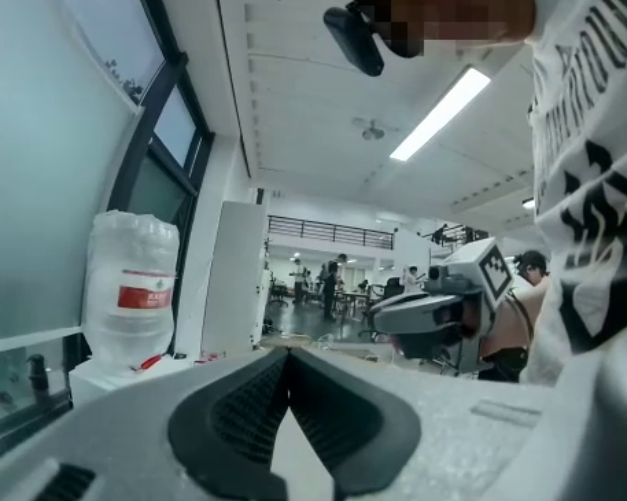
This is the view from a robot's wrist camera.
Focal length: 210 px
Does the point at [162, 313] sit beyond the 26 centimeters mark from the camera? yep
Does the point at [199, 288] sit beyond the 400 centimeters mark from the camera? nope
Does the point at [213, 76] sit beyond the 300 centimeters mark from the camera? nope
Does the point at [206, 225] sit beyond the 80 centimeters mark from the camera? yep
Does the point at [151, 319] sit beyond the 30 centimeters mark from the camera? yep
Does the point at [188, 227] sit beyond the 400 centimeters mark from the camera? nope
